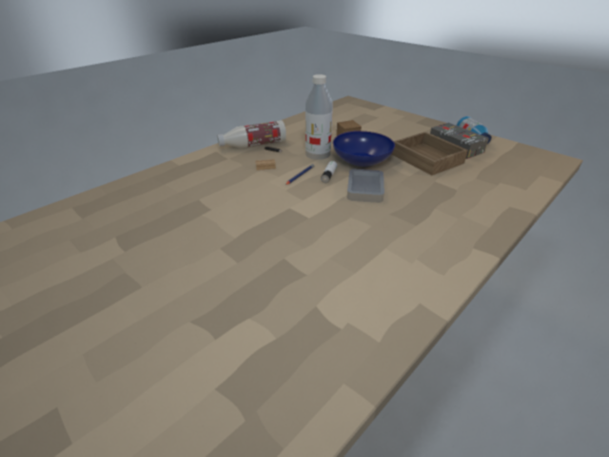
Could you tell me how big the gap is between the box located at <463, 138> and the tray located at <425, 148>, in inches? 0.9
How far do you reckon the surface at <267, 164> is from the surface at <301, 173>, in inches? 3.4
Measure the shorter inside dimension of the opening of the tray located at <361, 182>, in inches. 2.4
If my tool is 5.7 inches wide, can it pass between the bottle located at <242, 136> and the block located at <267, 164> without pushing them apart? no
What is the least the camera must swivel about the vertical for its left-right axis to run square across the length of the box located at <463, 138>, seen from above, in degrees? 32
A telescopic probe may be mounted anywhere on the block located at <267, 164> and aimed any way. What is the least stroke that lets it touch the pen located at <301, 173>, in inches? 2.6
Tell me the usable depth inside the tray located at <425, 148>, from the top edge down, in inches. 1.1
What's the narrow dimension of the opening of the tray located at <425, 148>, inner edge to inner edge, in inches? 4.0
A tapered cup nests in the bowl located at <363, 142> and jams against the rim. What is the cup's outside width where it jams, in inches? 5.8
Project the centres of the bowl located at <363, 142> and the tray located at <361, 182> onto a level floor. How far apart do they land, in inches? 5.5
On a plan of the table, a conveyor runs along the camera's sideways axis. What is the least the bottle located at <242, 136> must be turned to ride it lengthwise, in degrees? 21
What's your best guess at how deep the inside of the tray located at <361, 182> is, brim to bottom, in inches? 0.4
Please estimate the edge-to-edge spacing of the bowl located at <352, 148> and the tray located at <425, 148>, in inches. 0.5
